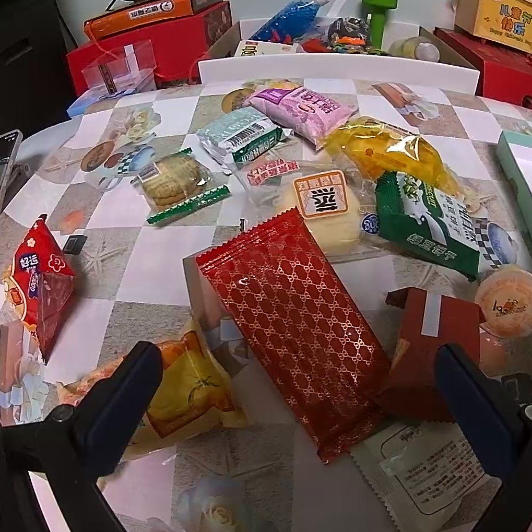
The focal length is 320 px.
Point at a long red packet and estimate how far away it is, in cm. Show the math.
Position in the image: (304, 328)
Opposite edges: (259, 361), (354, 302)
Size in pixels = √((354 − 259)² + (361 − 302)²) = 112 px
Actual size ≈ 5.5 cm
Distance from the camera = focal length × actual size ÷ size in pixels = 320 × 5.5 ÷ 112 = 15.7 cm
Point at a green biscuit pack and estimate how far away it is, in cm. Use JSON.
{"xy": [421, 217], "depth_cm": 17.2}
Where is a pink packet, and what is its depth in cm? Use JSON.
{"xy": [302, 109], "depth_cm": 27.2}
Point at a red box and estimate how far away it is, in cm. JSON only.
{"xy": [180, 41], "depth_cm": 43.7}
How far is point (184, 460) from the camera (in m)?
0.134
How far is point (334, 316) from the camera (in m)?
0.155
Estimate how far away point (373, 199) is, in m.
0.196
